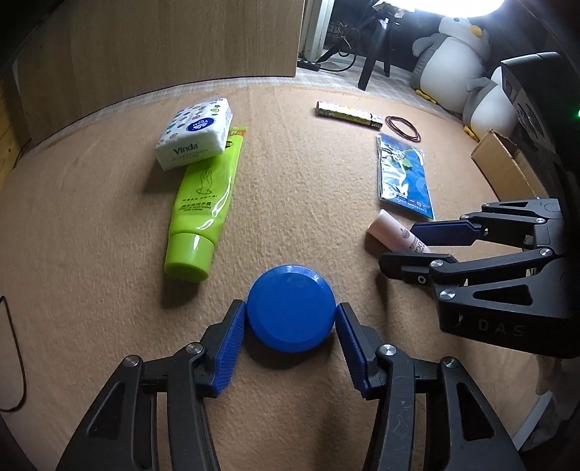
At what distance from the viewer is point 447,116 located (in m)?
0.339

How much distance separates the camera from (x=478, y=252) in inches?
6.90

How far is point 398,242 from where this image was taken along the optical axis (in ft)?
0.472

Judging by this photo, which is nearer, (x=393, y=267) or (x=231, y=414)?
(x=231, y=414)

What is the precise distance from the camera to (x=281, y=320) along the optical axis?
11.4 cm

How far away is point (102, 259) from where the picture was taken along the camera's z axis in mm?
125

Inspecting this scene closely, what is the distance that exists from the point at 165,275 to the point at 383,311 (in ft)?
0.483

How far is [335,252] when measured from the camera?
0.500ft

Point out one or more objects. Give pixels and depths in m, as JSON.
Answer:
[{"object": "tissue pack", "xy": [194, 132], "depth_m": 0.135}, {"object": "green tube", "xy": [203, 207], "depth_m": 0.132}, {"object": "blue lid", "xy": [291, 308], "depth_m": 0.116}, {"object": "tan mat", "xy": [290, 181], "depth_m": 0.175}]

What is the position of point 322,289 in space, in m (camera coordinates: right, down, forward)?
(0.017, 0.023, 0.121)

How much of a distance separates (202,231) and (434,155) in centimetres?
28.7

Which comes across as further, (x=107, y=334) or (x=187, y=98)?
(x=187, y=98)

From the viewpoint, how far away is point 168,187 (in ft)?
0.521

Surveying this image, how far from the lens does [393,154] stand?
204mm

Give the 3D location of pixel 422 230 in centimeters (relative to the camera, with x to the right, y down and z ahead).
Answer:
(10.3, -1.3, 15.5)

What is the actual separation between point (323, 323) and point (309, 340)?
0.012 metres

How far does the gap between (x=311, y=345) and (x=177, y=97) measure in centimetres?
32.8

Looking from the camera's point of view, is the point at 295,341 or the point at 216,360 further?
the point at 295,341
